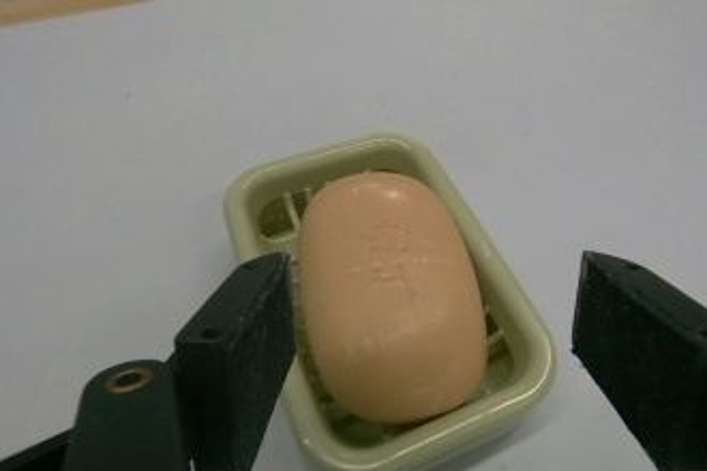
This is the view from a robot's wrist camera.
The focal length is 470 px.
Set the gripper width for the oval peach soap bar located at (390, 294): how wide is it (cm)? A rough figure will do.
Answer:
Just about 5 cm.
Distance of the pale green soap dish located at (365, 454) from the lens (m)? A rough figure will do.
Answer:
It's about 0.13 m away.
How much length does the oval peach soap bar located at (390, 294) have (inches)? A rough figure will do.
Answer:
3 in.
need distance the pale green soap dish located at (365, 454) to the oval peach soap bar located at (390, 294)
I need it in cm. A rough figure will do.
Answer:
5 cm or so.
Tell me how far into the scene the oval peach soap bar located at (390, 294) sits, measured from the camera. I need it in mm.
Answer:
Roughly 138 mm.
